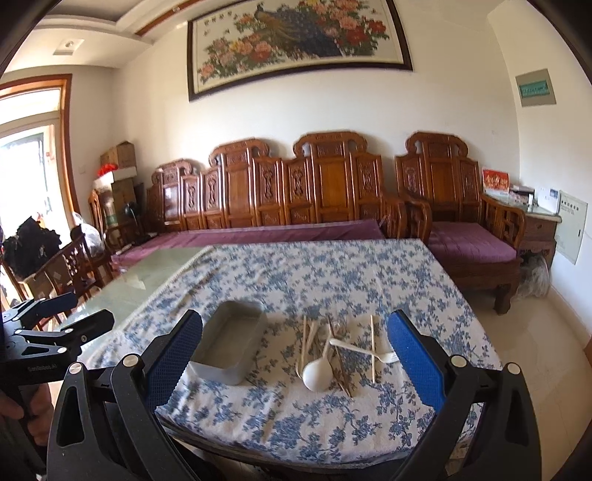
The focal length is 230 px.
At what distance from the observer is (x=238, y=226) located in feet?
5.664

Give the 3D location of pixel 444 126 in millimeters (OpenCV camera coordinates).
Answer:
(1109, -914, 1231)

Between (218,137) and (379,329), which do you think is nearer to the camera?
(379,329)

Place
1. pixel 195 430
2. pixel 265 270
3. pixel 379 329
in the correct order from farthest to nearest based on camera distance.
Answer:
pixel 265 270, pixel 379 329, pixel 195 430

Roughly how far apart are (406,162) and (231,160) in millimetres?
1305

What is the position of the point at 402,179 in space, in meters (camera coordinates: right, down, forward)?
(0.744, -0.487, 1.405)

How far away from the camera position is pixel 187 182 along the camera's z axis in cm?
176.6

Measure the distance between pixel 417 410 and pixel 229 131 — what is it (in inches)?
75.99

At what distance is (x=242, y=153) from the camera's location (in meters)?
1.604

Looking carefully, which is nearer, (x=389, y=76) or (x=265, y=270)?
(x=265, y=270)

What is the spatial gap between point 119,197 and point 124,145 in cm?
57.4

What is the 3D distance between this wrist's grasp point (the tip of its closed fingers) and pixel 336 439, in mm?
285

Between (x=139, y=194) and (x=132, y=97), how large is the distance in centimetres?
112.1

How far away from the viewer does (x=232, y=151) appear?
1614 mm

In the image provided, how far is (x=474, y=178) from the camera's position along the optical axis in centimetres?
124.0

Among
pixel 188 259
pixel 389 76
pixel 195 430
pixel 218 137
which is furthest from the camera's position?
pixel 218 137

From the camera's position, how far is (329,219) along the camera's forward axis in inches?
61.63

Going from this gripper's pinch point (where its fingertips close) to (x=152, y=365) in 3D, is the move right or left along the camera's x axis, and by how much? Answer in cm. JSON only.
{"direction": "left", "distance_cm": 5.3}

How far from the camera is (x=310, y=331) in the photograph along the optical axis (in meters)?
0.494

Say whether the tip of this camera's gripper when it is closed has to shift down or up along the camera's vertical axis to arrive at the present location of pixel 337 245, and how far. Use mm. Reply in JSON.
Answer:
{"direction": "up", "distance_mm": 56}

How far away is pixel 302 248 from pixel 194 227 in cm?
127.4

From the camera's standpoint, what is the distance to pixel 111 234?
4.923 ft

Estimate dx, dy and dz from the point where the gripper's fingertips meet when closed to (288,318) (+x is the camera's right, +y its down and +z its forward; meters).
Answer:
(-0.016, 0.132, 0.412)

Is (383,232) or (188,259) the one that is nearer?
(188,259)

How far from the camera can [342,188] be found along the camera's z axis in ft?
4.941

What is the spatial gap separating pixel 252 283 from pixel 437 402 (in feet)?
2.272

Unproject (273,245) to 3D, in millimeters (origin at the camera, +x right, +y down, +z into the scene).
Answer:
(-91, -18, 990)
